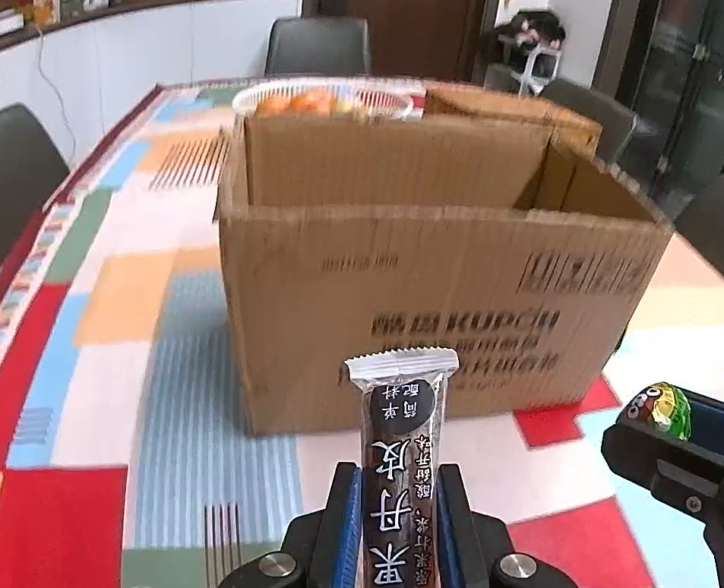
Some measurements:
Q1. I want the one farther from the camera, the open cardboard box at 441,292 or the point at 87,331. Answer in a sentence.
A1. Comparing the point at 87,331 and the open cardboard box at 441,292, the more distant object is the point at 87,331.

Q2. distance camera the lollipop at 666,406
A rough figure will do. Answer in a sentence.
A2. In this image, the depth of the lollipop at 666,406 is roughly 12 cm.

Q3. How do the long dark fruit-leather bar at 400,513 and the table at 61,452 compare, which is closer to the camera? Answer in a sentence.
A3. The long dark fruit-leather bar at 400,513 and the table at 61,452 differ in depth, and the closer of them is the long dark fruit-leather bar.

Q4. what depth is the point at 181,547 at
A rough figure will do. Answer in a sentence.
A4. From the lens, the point at 181,547 is about 21 cm away.

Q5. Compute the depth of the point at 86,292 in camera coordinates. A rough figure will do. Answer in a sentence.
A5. The image puts the point at 86,292 at a depth of 38 cm.

